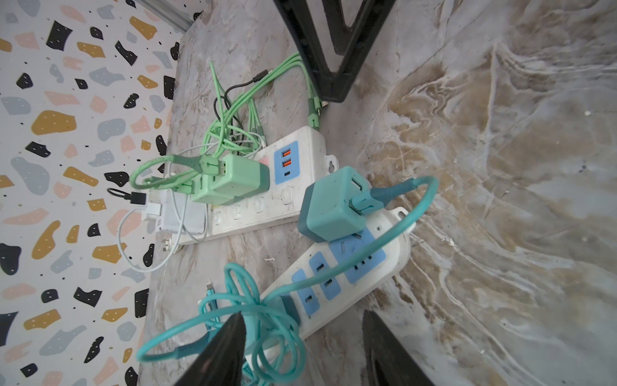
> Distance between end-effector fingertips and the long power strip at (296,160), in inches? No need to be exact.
Looks like 5 inches.
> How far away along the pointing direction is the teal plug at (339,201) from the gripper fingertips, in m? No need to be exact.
Around 0.06 metres to go.
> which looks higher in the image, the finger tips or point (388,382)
In the image, the finger tips appear higher than point (388,382).
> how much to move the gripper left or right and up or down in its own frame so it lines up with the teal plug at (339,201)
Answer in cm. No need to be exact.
It's 2 centimetres right and 3 centimetres up.
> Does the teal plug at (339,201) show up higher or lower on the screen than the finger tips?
In the camera image, the teal plug at (339,201) appears higher than the finger tips.
